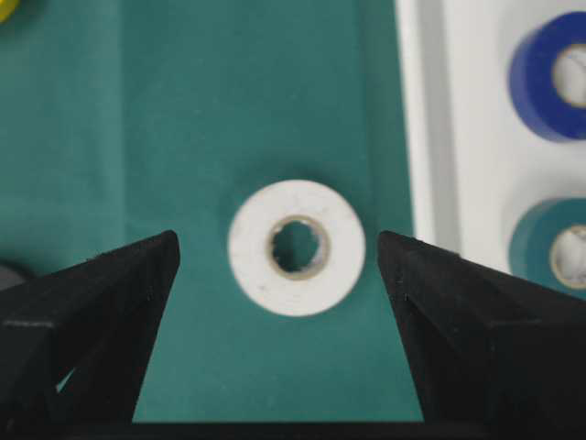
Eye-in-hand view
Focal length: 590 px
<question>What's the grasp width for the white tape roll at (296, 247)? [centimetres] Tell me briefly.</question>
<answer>To grasp the white tape roll at (296, 247), the gripper must open about 7.5 cm.</answer>
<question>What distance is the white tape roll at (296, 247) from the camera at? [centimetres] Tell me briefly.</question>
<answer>From the lens, the white tape roll at (296, 247) is about 34.1 cm away.</answer>
